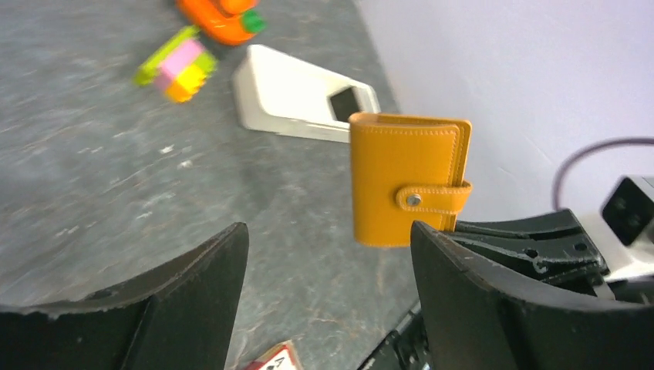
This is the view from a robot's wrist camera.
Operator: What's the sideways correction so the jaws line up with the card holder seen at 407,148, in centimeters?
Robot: It's 5.2 centimeters right.
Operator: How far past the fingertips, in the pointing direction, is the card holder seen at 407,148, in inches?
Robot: It's 3.0 inches.
